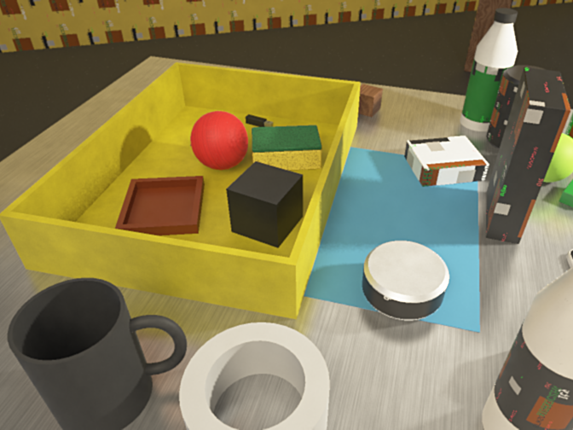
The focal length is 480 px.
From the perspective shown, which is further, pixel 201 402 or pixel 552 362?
pixel 201 402

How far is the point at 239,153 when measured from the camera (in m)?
0.639

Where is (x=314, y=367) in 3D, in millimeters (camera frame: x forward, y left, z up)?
(376, -22, -119)

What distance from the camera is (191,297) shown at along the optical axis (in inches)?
19.42

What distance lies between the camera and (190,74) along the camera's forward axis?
2.575 ft

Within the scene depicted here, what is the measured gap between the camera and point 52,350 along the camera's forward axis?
0.399 m

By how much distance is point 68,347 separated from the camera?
0.413 meters

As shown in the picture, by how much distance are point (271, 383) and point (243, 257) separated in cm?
11.3

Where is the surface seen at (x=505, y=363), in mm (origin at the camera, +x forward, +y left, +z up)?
(345, -162, -110)

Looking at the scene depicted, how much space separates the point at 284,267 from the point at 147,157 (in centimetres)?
35.9

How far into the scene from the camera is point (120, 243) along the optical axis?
1.537ft

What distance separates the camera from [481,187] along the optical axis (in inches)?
25.03

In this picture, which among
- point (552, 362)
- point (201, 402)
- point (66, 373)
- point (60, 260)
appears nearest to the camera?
point (552, 362)

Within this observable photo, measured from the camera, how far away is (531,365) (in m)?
0.304

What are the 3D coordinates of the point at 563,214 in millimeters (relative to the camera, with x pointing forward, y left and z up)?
(587, -351, 1)

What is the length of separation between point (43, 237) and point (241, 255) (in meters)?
0.209

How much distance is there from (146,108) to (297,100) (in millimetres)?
227

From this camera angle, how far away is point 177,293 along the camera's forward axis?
496 mm

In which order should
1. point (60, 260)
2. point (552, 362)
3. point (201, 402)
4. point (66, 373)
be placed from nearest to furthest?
1. point (552, 362)
2. point (66, 373)
3. point (201, 402)
4. point (60, 260)

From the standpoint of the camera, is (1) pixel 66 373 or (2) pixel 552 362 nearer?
(2) pixel 552 362

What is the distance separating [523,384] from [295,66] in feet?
8.154

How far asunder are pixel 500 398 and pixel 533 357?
6.6cm
